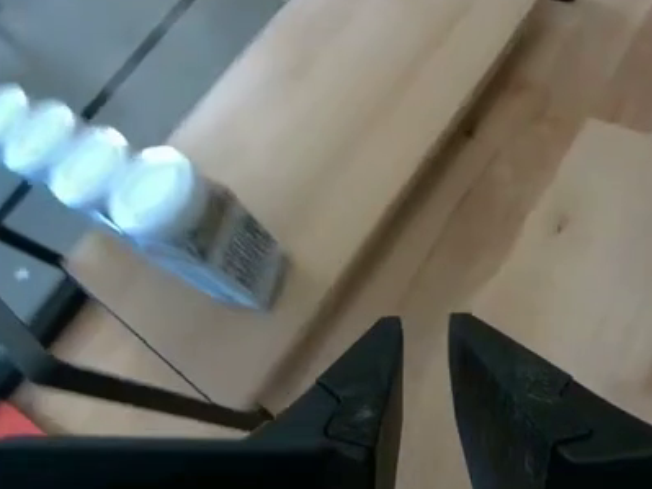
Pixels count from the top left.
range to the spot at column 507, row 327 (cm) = 31.2
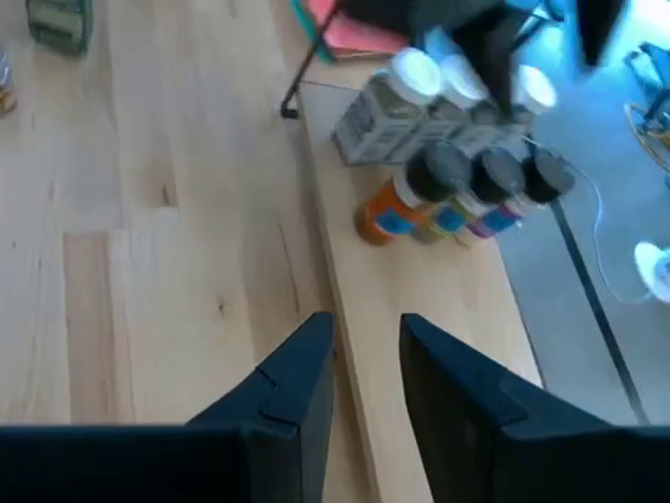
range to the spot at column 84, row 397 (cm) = 29.8
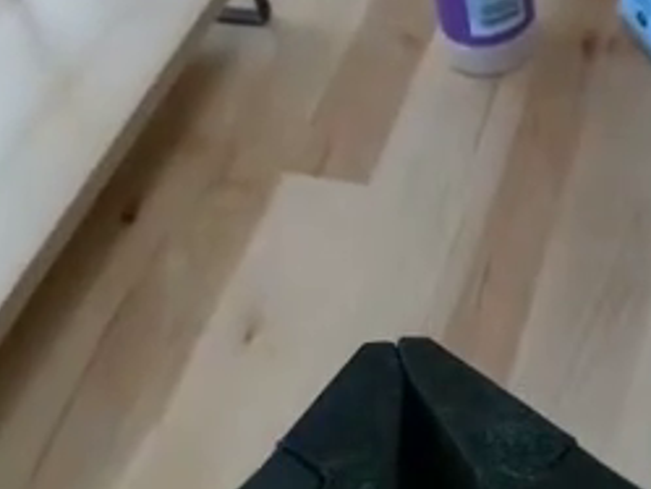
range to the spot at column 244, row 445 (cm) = 33.6
